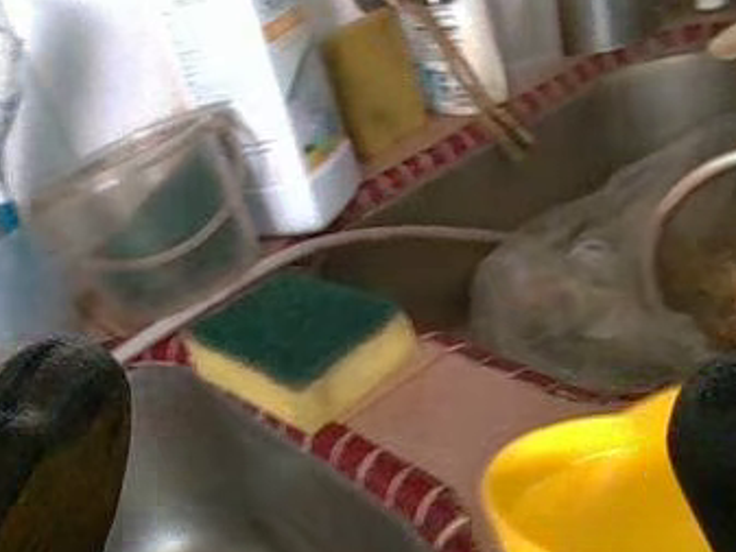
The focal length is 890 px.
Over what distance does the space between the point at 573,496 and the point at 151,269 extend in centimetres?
30.2

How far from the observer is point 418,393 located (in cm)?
37.6

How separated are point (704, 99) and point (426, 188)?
24.6cm

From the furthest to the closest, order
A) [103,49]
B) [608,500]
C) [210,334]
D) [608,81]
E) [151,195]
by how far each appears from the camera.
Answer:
[608,81] → [103,49] → [151,195] → [210,334] → [608,500]

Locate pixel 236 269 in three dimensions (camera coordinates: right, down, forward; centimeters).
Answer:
(-7.5, -0.4, 49.9)

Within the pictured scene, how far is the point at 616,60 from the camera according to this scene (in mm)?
707

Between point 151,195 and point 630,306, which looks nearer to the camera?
point 151,195

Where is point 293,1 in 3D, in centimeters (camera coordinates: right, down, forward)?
(-4.5, -16.2, 52.9)

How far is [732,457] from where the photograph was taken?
8.9 centimetres

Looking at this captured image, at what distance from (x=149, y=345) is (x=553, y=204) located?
0.346 metres

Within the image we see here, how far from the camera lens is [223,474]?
49.0 cm

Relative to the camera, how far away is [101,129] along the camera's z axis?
1.820 ft

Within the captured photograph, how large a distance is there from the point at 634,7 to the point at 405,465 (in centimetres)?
50.5

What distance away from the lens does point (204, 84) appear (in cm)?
52.2

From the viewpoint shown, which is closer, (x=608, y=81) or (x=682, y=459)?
(x=682, y=459)

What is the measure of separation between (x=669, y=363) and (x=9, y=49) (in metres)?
0.419

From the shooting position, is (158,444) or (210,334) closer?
(210,334)

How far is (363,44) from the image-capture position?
2.048ft

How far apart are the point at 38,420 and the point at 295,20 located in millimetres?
483

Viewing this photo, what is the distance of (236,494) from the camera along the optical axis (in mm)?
494

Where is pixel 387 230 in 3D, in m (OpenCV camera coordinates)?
(0.012, -0.029, 0.564)

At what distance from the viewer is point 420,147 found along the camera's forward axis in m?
0.636

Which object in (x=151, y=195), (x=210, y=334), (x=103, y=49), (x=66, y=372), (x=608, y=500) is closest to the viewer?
(x=66, y=372)
